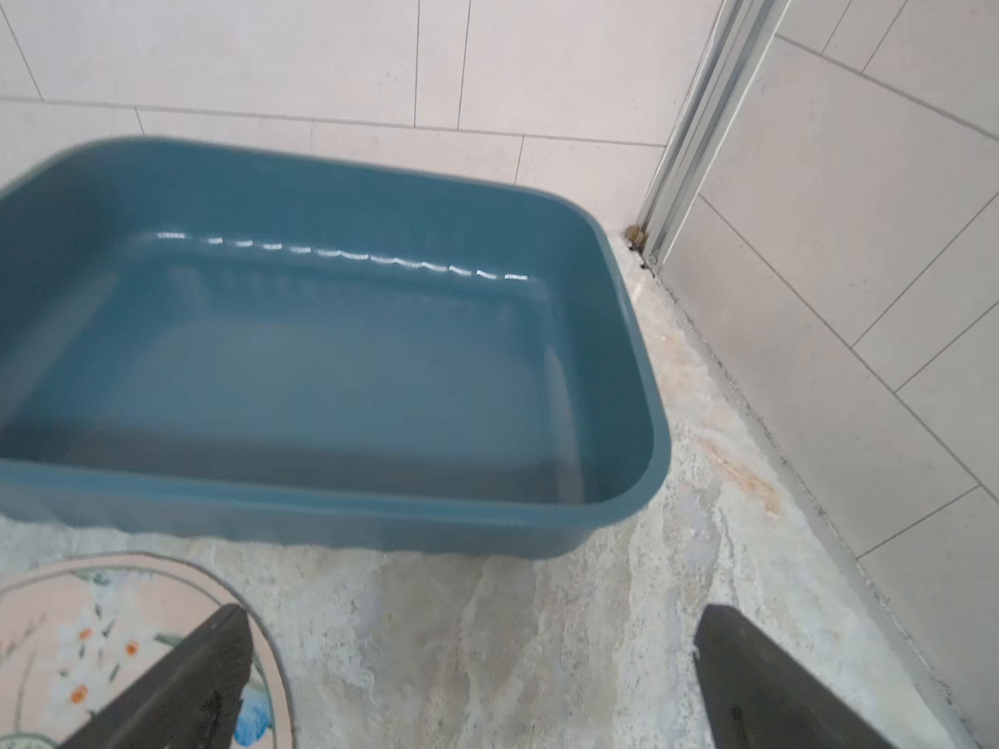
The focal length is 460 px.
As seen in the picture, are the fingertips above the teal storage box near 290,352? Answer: no
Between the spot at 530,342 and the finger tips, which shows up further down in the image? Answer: the finger tips
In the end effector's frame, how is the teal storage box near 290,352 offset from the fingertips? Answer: 12.1 cm left, then 4.4 cm down, then 20.4 cm forward
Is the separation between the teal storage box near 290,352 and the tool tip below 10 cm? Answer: no
